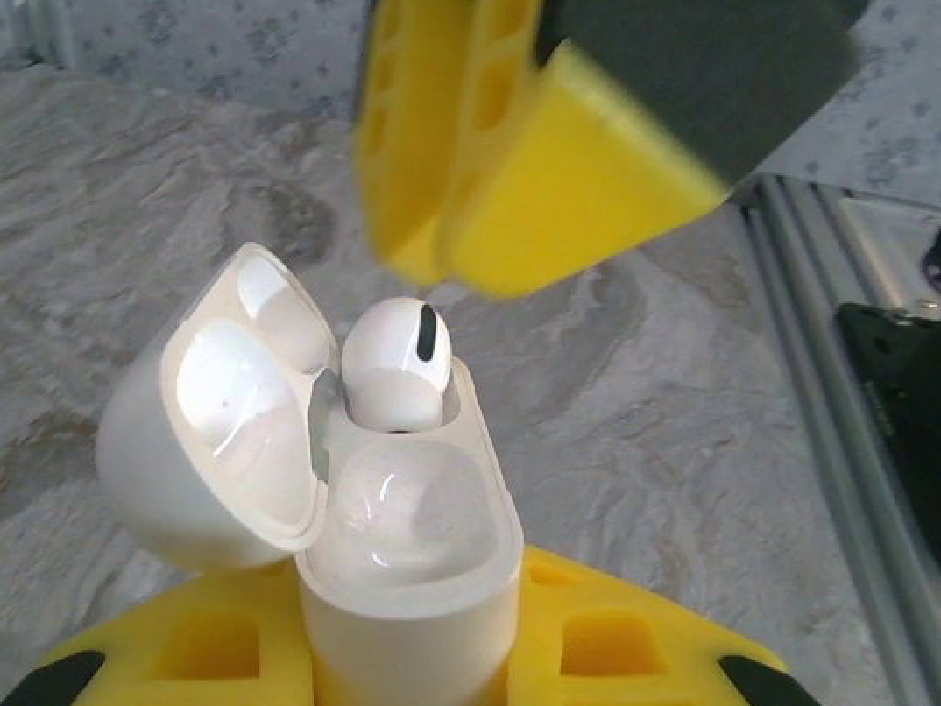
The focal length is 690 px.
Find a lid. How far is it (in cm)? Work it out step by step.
Pixel: (209, 440)
Endpoints: (151, 346), (323, 508)
Size in the image = sqrt((323 - 151)^2 + (508 - 346)^2) = 236 px
True size ≈ 2.1 cm
Distance = focal length * true size / size in the image = 690 * 2.1 / 236 = 6.1 cm
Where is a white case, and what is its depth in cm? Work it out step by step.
Pixel: (237, 465)
Endpoints: (175, 321), (502, 663)
Size in the image = sqrt((502 - 175)^2 + (663 - 321)^2) = 473 px
True size ≈ 4.2 cm
Distance = focal length * true size / size in the image = 690 * 4.2 / 473 = 6.1 cm
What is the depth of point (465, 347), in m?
0.385
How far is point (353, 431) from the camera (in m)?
0.073
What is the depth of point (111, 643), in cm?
6.2
